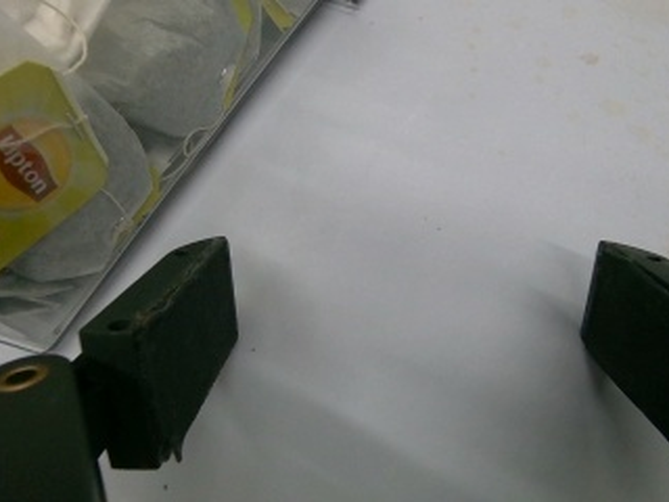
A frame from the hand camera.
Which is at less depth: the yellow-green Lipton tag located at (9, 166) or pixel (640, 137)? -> The yellow-green Lipton tag located at (9, 166)
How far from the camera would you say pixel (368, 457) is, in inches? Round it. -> 4 inches
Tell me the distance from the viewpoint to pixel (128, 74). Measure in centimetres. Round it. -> 9 centimetres
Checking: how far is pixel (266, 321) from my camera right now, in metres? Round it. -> 0.11 metres
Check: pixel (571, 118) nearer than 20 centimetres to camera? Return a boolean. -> True
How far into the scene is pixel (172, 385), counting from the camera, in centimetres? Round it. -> 7 centimetres
